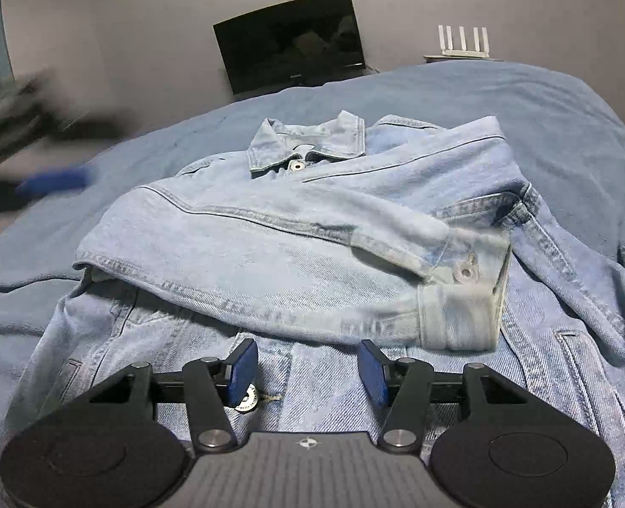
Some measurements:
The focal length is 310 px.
[request] Locate the blue bed and estimate the distance from the camera (inches).
[reply] (516, 102), 19.4 in
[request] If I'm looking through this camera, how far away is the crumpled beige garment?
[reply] I don't see the crumpled beige garment anywhere in the frame.
[request] Where in the image can you see a white router?
[reply] (464, 42)
[request] Locate a light blue denim jacket and estimate the distance from the camera (inches).
[reply] (306, 238), 10.2 in
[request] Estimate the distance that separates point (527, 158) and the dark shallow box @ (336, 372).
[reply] I don't see the dark shallow box anywhere in the frame.
